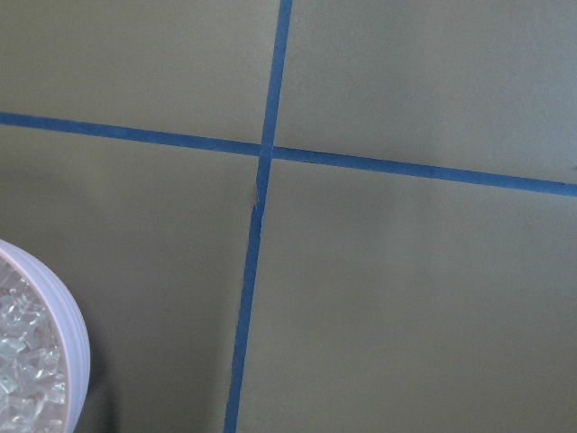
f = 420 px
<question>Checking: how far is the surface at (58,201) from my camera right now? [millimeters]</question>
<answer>342 millimeters</answer>
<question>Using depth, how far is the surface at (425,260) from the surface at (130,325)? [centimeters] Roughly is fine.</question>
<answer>25 centimeters</answer>
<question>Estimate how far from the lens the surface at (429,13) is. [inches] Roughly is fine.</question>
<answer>14 inches</answer>
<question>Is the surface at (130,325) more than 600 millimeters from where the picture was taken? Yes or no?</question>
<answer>no</answer>
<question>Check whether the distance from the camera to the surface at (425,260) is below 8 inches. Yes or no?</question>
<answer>no</answer>
